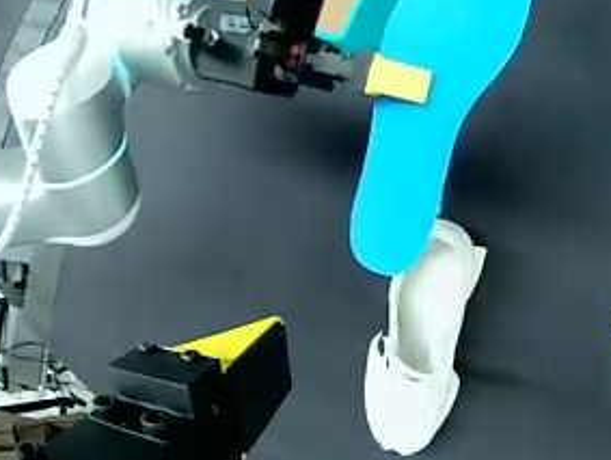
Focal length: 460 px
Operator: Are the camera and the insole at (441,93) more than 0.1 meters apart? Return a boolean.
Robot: True
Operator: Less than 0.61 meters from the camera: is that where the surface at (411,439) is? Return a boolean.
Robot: True
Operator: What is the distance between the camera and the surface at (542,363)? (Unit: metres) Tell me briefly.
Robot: Approximately 0.484 meters.
